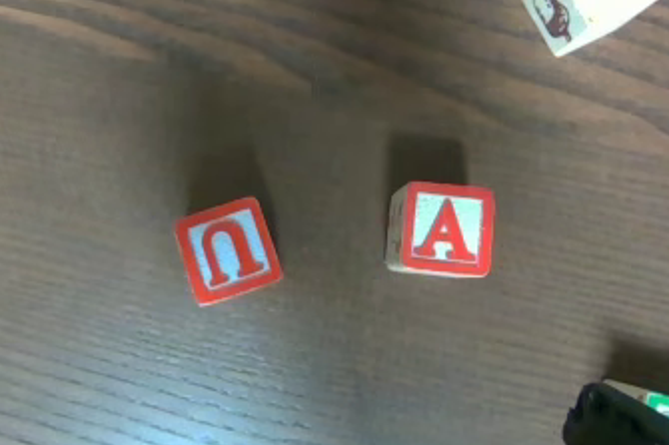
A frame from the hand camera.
[request] What distance lies between the block at (x=222, y=234) and the tips of the gripper? No need to be exact. Tell me briefly.
[reply] Approximately 124 mm.
